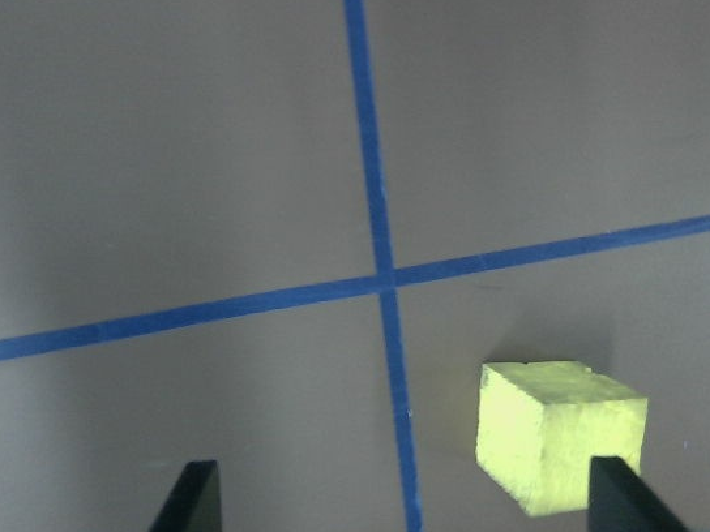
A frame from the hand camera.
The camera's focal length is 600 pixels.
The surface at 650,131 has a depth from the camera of 13.4 in.
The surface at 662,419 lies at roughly 15.0 in from the camera.
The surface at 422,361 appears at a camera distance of 13.2 in.
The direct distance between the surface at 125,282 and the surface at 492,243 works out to 7.5 in.
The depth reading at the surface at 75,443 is 11.8 in.
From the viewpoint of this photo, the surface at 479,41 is 12.2 in away.
